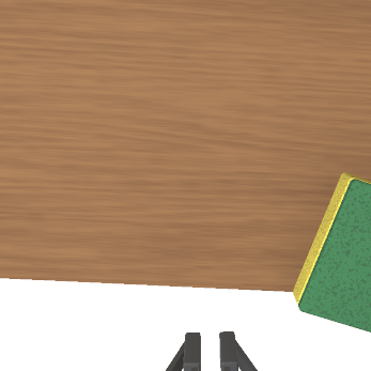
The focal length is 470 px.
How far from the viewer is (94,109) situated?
0.942 feet

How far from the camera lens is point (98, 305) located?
0.317 m

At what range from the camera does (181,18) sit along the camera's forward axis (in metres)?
0.274

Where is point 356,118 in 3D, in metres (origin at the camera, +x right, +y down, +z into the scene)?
(0.103, -0.040, 0.280)

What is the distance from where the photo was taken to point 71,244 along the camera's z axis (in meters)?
0.306

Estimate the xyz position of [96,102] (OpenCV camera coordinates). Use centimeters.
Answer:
(-5.2, -4.9, 28.6)

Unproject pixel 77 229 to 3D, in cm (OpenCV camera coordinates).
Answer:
(-6.8, 2.8, 30.3)

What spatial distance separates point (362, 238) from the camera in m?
0.269

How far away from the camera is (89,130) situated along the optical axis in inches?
11.41

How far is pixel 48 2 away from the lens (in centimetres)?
27.6

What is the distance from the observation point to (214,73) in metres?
0.279

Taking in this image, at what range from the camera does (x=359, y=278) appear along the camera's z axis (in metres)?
0.274
